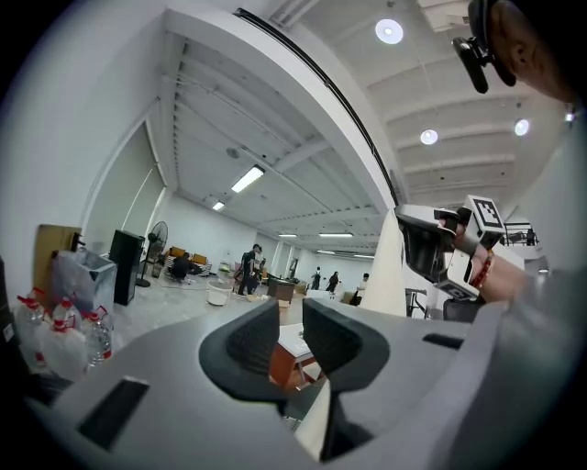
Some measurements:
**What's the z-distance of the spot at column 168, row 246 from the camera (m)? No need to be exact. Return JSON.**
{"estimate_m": 4.0}

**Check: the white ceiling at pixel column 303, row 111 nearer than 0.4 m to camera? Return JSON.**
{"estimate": false}

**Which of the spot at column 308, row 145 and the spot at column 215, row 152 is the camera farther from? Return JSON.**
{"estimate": "spot at column 215, row 152"}

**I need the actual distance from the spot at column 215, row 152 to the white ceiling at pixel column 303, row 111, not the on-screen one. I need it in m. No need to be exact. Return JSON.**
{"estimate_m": 2.0}

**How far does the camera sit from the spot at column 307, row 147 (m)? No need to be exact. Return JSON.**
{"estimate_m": 1.6}

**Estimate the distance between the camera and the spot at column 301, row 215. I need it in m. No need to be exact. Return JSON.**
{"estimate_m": 4.2}

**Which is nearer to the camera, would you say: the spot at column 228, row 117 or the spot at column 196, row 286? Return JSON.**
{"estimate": "spot at column 228, row 117"}

